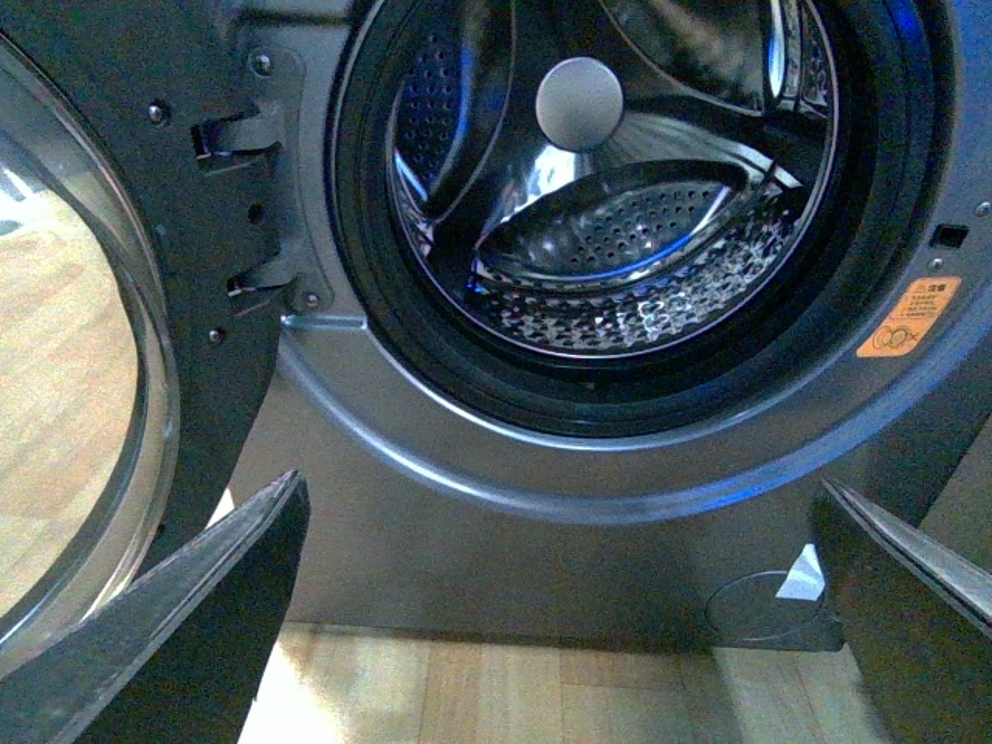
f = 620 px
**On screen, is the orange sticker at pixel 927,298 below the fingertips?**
No.

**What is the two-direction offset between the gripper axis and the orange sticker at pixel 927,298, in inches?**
It's 11 inches to the right and 4 inches down.

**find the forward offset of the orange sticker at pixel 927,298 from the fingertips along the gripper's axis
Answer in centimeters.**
Around 31 centimeters forward.

